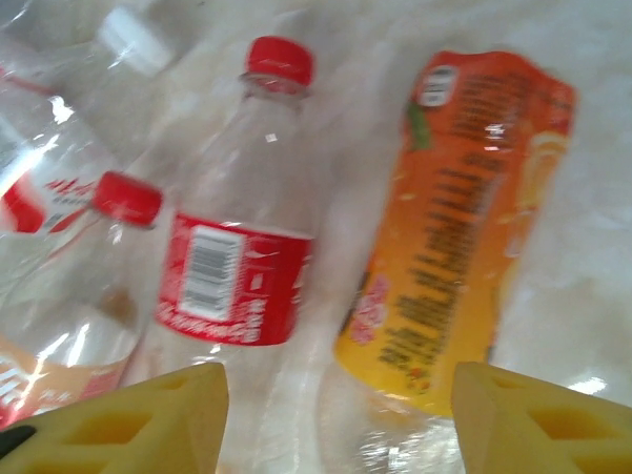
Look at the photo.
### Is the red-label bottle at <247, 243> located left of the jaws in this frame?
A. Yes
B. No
A

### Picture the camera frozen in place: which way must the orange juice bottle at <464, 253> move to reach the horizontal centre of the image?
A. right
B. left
B

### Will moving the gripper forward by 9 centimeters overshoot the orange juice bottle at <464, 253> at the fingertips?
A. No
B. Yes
B

